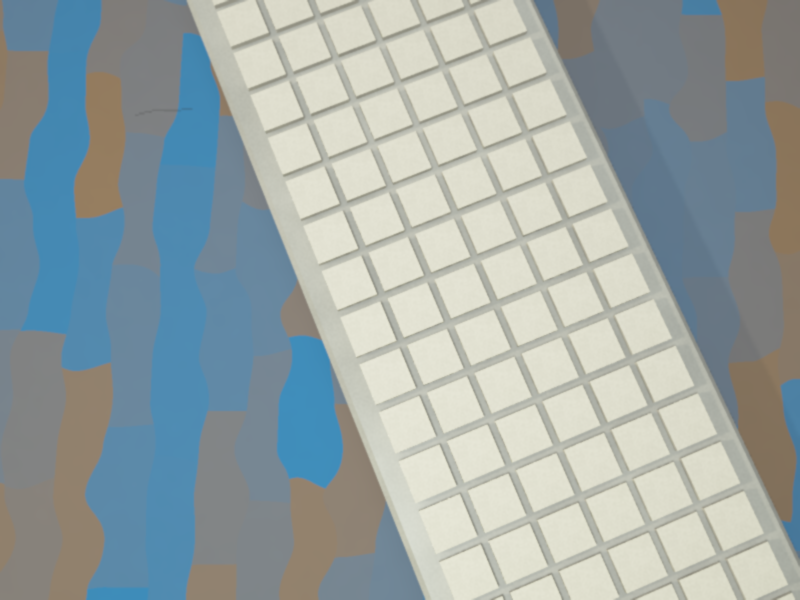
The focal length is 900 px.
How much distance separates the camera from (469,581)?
31.6 centimetres

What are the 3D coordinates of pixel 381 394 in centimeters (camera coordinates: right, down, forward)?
(-0.7, 3.5, 32.8)

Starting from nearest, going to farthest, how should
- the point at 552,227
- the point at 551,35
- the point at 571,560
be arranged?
the point at 571,560, the point at 552,227, the point at 551,35

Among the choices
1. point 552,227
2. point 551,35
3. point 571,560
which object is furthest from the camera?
point 551,35

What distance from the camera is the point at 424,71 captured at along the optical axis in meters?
0.353

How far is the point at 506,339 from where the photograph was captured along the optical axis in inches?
13.09

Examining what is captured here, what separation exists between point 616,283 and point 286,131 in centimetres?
13.9

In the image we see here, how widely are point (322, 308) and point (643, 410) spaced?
12.5 centimetres

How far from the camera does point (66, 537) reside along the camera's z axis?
33.5 centimetres

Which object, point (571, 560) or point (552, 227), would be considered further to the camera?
point (552, 227)

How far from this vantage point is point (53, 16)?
1.226ft

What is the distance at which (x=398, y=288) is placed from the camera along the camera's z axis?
339 mm

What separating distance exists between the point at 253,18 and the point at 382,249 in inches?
4.23

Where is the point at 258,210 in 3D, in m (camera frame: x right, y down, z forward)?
(-0.057, -0.036, 0.359)

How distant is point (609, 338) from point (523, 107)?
0.314 feet

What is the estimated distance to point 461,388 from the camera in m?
0.329

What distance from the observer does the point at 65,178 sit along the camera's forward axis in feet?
1.183

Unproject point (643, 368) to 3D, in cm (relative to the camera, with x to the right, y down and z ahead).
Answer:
(9.0, 2.5, 33.1)

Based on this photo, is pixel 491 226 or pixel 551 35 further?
pixel 551 35

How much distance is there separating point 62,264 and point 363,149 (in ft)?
0.418

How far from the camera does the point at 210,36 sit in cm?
35.7

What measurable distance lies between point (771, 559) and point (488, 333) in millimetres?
128
